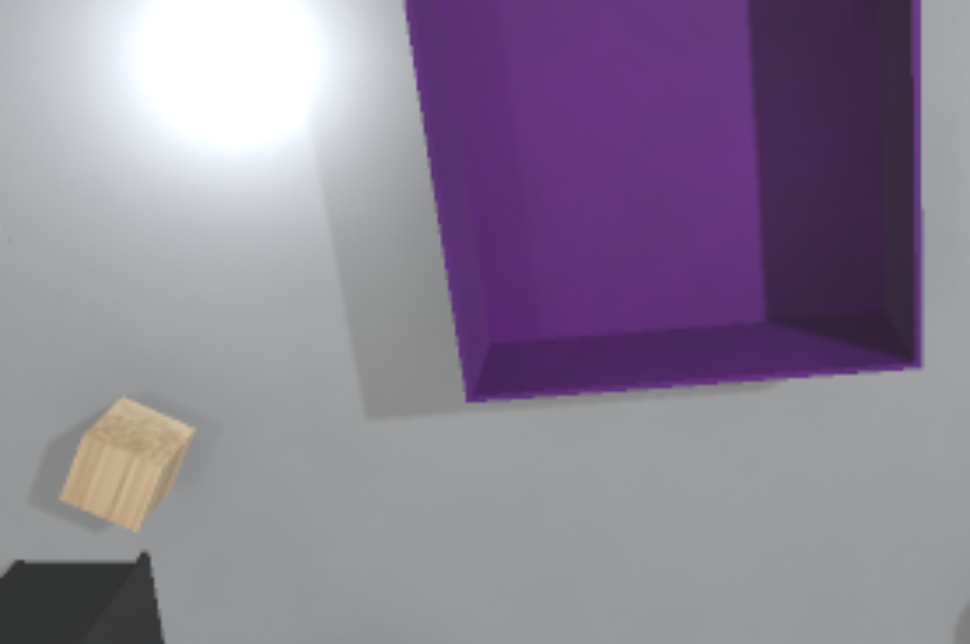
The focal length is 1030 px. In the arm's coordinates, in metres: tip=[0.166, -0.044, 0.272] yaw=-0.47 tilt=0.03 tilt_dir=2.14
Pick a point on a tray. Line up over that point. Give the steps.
Tray: pixel (674, 106)
Where the gripper would land: (630, 117)
Offset right in the image ~ 0.015 m
Offset up in the image ~ 0.003 m
Image right, in the arm's axes = (cos(yaw), sin(yaw)) = (cos(-0.47), sin(-0.47)) = (0.892, -0.453)
Image up, in the arm's axes = (-sin(yaw), cos(yaw)) = (0.453, 0.892)
Move = offset right * image right + offset up * image up = 0.015 * (0.892, -0.453) + 0.003 * (0.453, 0.892) = (0.015, -0.004) m
Target = tip + move = (0.166, -0.044) + (0.015, -0.004) = (0.181, -0.048) m
Length of the move = sqrt(0.015**2 + (-0.004)**2) = 0.016 m
Lined up before moving (within 0.02 m)? 0.016 < 0.02, so yes
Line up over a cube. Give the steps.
Cube: pixel (127, 463)
Where the gripper would land: (630, 117)
Offset right in the image ~ -0.175 m
Offset up in the image ~ -0.119 m
Image right, in the arm's axes = (cos(yaw), sin(yaw)) = (cos(-0.47), sin(-0.47)) = (0.892, -0.453)
Image up, in the arm's axes = (-sin(yaw), cos(yaw)) = (0.453, 0.892)
Move = offset right * image right + offset up * image up = -0.175 * (0.892, -0.453) + (-0.119) * (0.453, 0.892) = (-0.210, -0.027) m
Target = tip + move = (0.166, -0.044) + (-0.210, -0.027) = (-0.044, -0.071) m
Length of the move = sqrt((-0.210)**2 + (-0.027)**2) = 0.212 m
Lined up before moving (within 0.02 m)? 0.212 >= 0.02, so no
